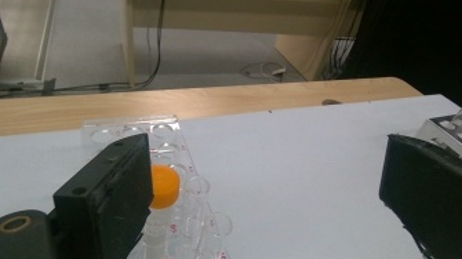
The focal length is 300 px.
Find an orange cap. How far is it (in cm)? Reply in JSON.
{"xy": [166, 177], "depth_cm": 15.1}
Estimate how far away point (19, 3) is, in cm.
213.1
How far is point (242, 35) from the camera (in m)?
2.439
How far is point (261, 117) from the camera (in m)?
0.418
